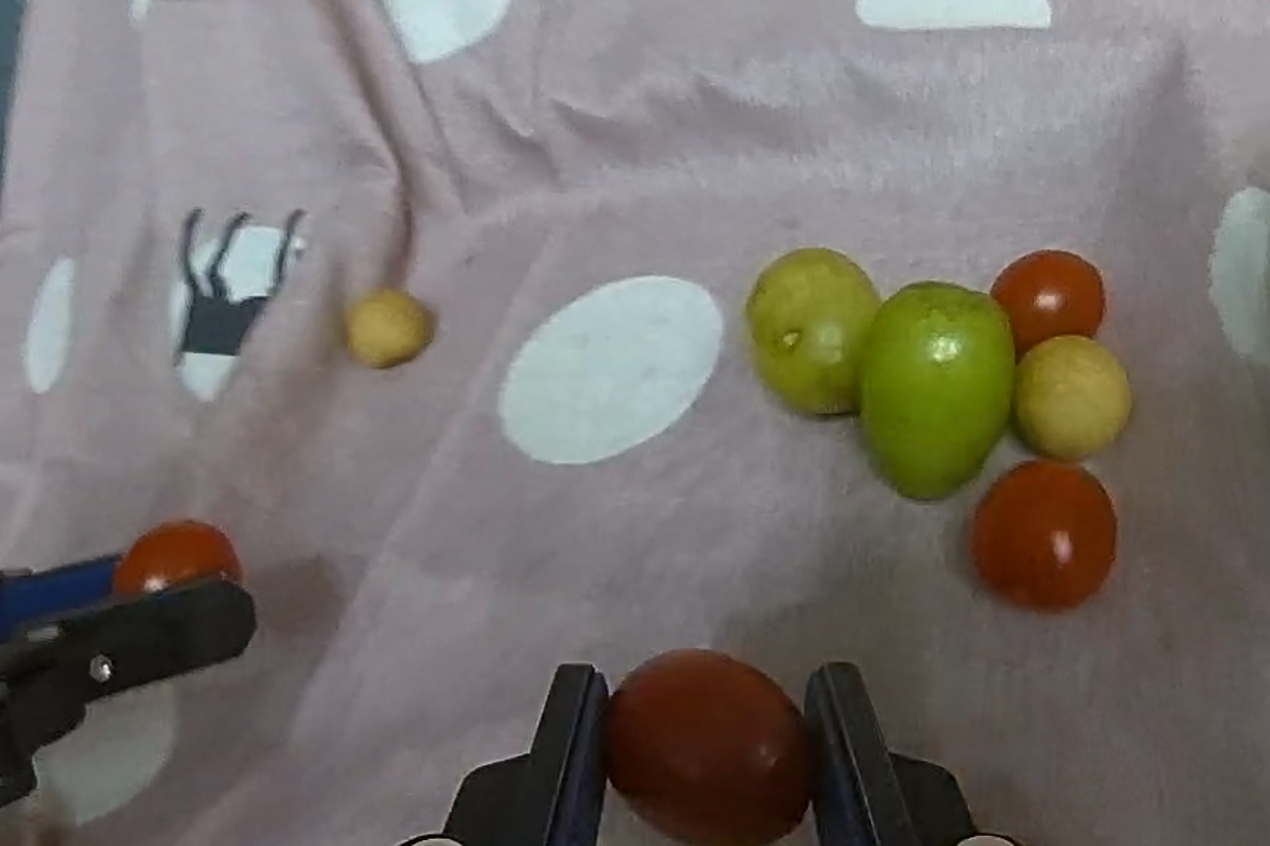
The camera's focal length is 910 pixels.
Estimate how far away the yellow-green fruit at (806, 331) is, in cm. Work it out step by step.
Physical size ≈ 3.8 cm
Opposite edges: (789, 410), (825, 250)
Apparent size = sqrt((825 - 789)^2 + (410 - 250)^2) = 164 px
Distance from the camera = focal length * physical size / apparent size = 910 * 3.8 / 164 = 21.1 cm
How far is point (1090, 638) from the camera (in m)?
0.153
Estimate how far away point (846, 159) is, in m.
0.268
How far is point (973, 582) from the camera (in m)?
0.175
